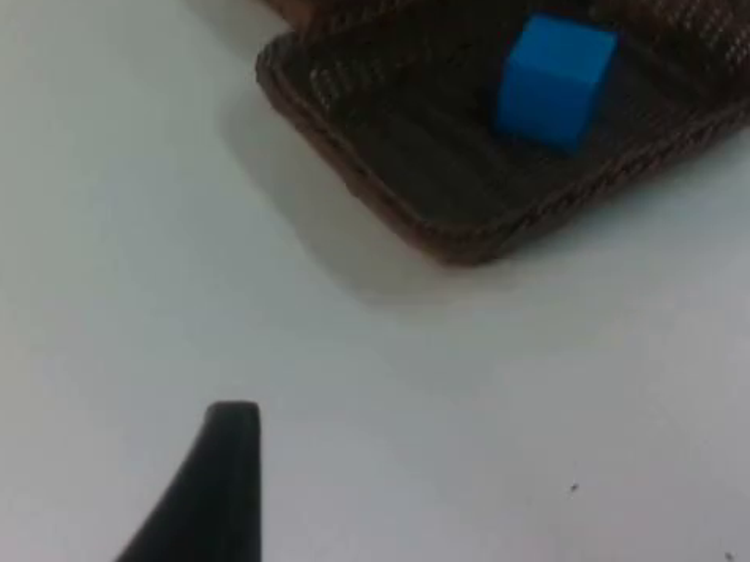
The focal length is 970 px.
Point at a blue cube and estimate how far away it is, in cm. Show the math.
Position in the image: (555, 68)
Endpoints: (535, 140), (570, 22)
Apparent size = sqrt((570 - 535)^2 + (140 - 22)^2) = 123 px
Real size: about 6.9 cm
Distance = focal length * real size / apparent size = 970 * 6.9 / 123 = 54.4 cm
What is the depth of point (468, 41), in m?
0.62
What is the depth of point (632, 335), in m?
0.49
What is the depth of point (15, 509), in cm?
44.0
